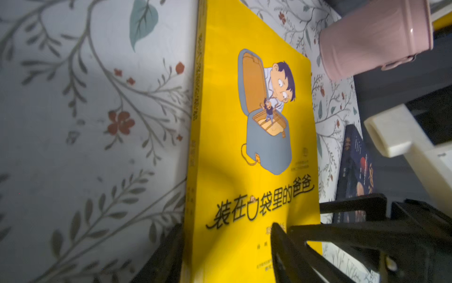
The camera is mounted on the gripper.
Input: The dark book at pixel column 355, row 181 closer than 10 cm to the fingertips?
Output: no
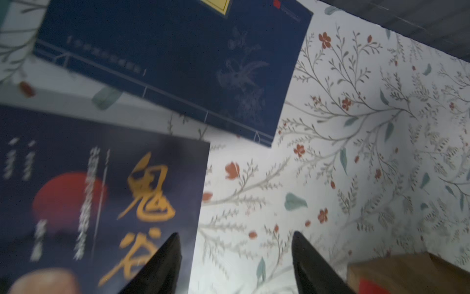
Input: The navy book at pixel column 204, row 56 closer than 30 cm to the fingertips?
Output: yes
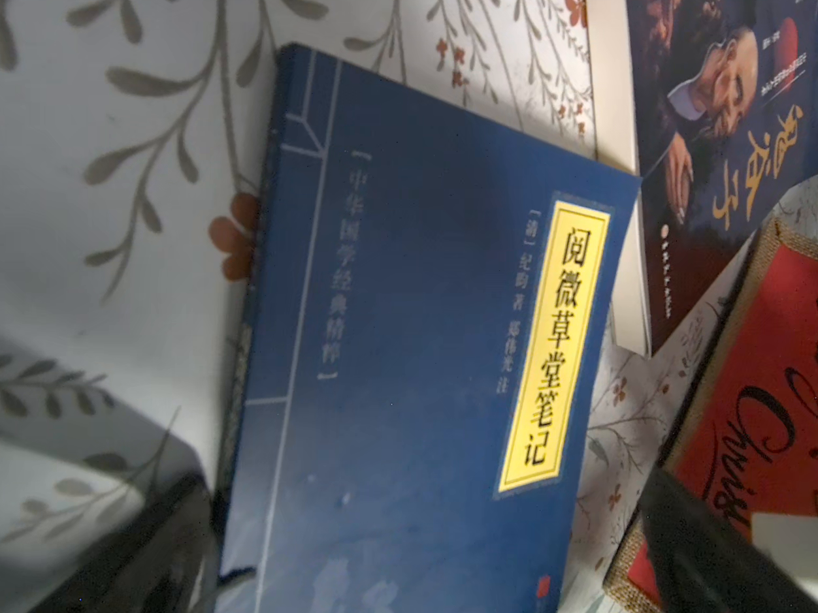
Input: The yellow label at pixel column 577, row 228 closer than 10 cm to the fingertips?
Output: yes
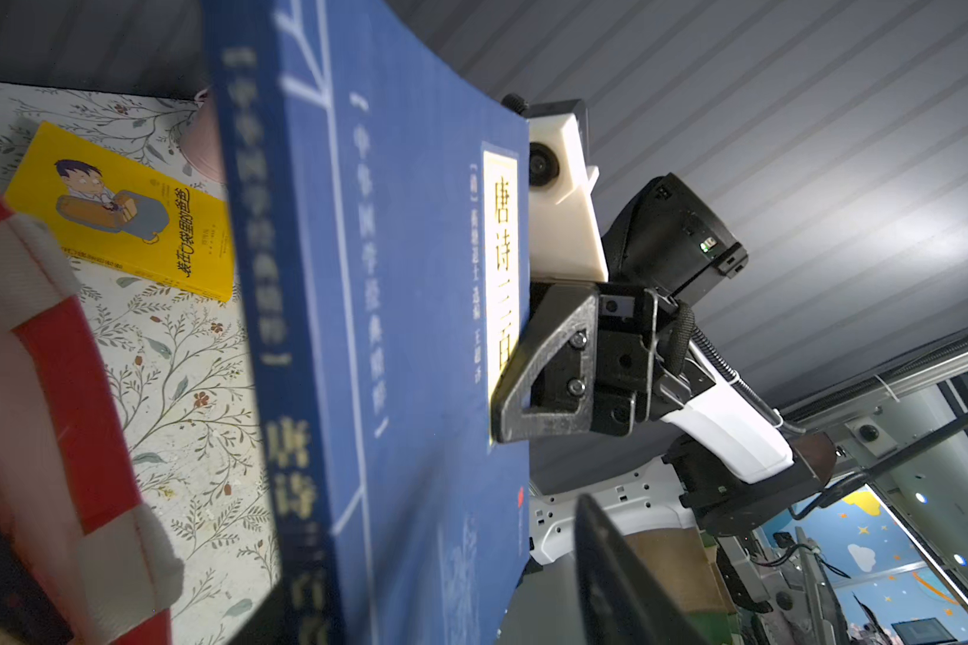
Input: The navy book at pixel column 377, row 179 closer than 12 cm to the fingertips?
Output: yes
